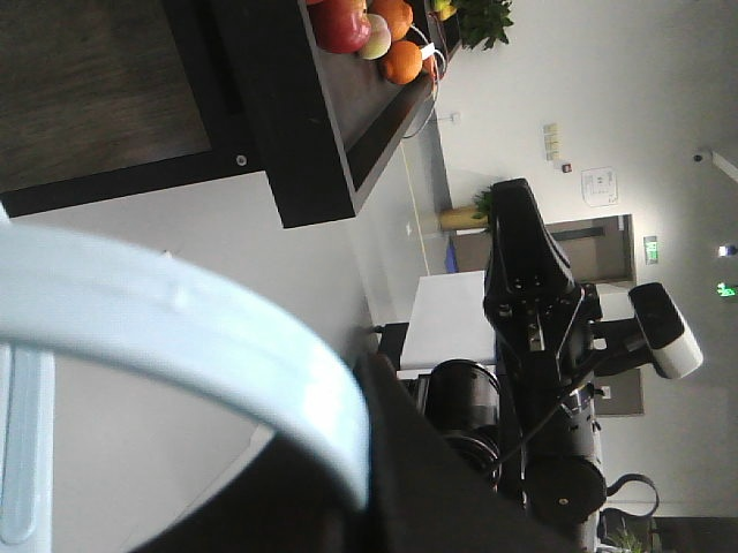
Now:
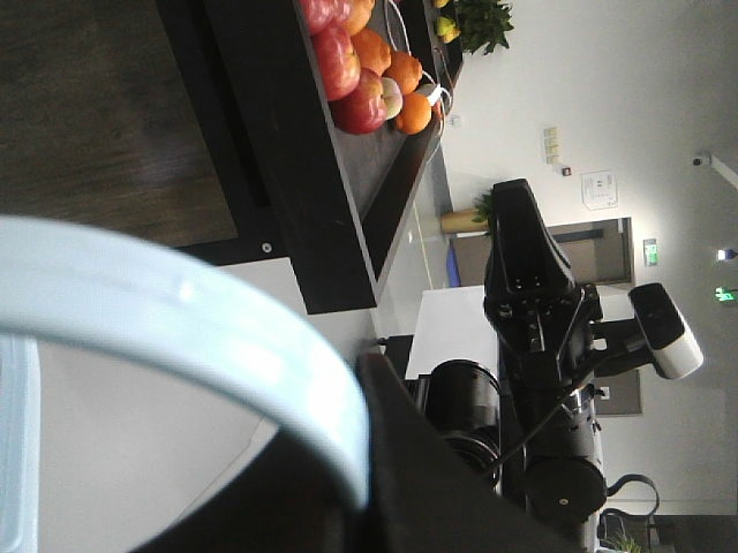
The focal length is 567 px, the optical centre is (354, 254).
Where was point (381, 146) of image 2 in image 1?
[369, 90]
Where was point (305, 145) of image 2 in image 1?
[274, 30]
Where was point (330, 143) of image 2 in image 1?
[301, 26]
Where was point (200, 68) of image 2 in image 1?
out of view
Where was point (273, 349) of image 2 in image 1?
on the gripper
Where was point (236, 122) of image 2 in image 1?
[206, 17]
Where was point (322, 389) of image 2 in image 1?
on the gripper
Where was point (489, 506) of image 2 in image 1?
on the gripper
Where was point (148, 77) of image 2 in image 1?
out of view
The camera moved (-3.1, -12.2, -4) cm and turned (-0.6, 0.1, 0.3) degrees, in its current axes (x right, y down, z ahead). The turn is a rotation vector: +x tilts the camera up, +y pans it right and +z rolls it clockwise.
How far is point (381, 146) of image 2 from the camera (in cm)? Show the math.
In image 1: (369, 90)
Lens distortion: small
Corrected for the turn = (369, 90) rotated by (0.6, -0.1, -0.3) degrees = (367, 83)
Shift in y = 83 − 146 = -63 px
Pixels from centre = 83 − 254 = -171 px
Depth = (focal length × move down − pixels from centre × move ahead) / shift = (567 × (-12.2) − (-171) × (-4)) / (-63) = (-6917.4 − 684) / (-63) = -7601.4 / (-63) = 120.7 cm
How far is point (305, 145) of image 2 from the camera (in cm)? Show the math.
In image 1: (274, 30)
Lens distortion: small
Corrected for the turn = (274, 30) rotated by (0.6, -0.1, -0.3) degrees = (271, 23)
Shift in y = 23 − 145 = -122 px
Pixels from centre = 23 − 254 = -231 px
Depth = (focal length × move down − pixels from centre × move ahead) / shift = (567 × (-12.2) − (-231) × (-4)) / (-122) = (-6917.4 − 924) / (-122) = -7841.4 / (-122) = 64.3 cm
